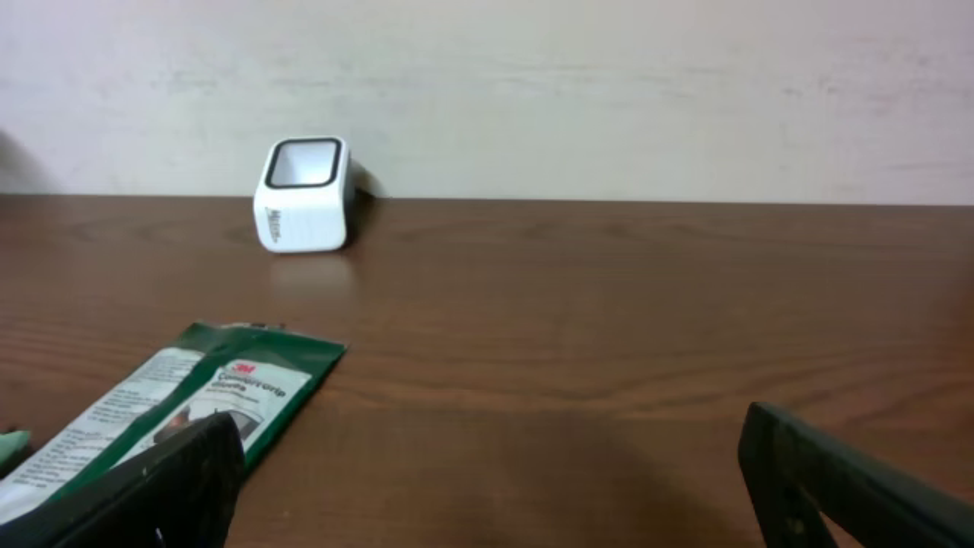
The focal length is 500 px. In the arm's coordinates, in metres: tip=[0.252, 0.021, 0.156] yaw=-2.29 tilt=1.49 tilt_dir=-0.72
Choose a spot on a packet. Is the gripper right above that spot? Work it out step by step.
Packet: at (245, 370)
Going straight down, the gripper lands: below the picture
Error right in the picture ~ -0.165 m
Error up in the picture ~ 0.191 m
Picture right, in the arm's axes = (cos(yaw), sin(yaw)) = (cos(-2.29), sin(-2.29)) = (-0.659, -0.752)
Picture up, in the arm's axes = (-sin(yaw), cos(yaw)) = (0.752, -0.659)
Move = error right * picture right + error up * picture up = -0.165 * (-0.659, -0.752) + 0.191 * (0.752, -0.659) = (0.252, -0.002) m
New position = tip + move = (0.252, 0.021) + (0.252, -0.002) = (0.504, 0.019) m
Distance to move = sqrt(0.252**2 + (-0.002)**2) = 0.252 m
Lined up (within 0.02 m)? 0.252 >= 0.02, so no
